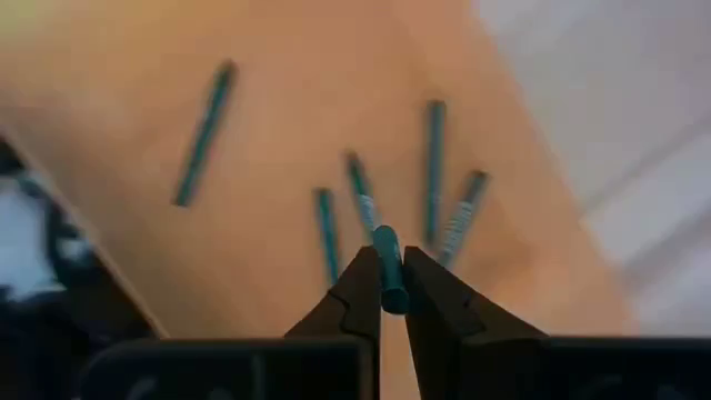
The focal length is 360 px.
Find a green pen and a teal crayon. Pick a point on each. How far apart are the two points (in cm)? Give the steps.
Green pen: pixel (226, 73), depth ≈ 20.3 cm
Teal crayon: pixel (436, 106), depth ≈ 20.7 cm
Offset across the image ≈ 12.1 cm
Depth offset = 20.7 − 20.3 = 0.4 cm
Total distance = √(offset across the image² + depth offset²) = √(12.1² + 0.4²) = 12.1 cm
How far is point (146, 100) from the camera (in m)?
0.205
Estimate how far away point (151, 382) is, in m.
0.036
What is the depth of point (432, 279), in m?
0.082
